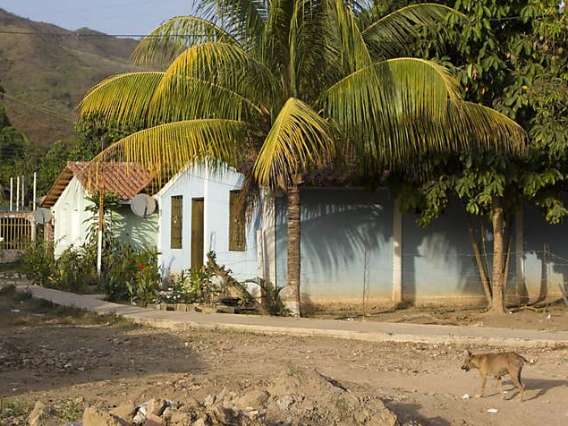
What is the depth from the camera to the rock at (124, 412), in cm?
714.5
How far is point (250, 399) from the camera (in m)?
7.830
